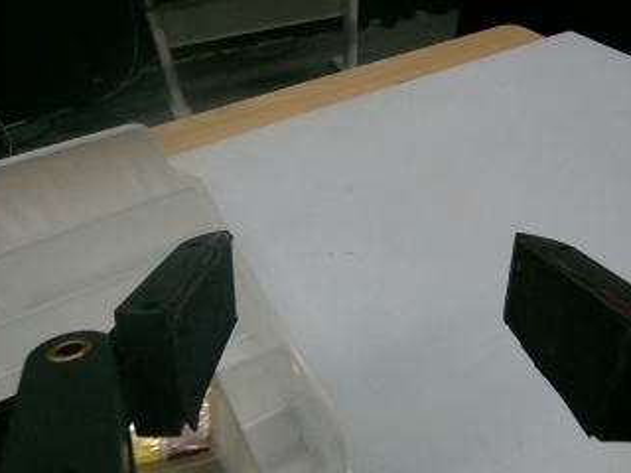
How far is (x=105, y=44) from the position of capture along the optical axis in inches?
63.63

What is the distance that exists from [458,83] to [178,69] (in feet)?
5.61

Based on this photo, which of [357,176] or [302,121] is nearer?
[357,176]

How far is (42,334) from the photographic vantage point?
22.4cm

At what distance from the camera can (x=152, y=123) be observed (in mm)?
1625

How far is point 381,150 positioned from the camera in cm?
39.0

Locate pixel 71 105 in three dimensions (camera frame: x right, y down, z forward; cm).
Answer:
(-85.1, -45.9, 151.9)

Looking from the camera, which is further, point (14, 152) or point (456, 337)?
point (14, 152)

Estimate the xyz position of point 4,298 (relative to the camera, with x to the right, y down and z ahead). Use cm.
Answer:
(-18.2, 3.6, 25.5)

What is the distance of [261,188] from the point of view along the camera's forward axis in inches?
14.25

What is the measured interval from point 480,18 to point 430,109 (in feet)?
3.23

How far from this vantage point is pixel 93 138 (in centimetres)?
25.8

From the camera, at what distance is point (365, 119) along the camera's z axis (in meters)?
0.43

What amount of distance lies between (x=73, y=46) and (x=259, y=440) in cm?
148.4

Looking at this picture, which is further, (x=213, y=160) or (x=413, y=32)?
(x=413, y=32)

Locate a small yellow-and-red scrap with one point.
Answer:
(168, 448)

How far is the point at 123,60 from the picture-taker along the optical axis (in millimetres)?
1683

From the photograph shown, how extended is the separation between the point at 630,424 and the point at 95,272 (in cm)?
28.3
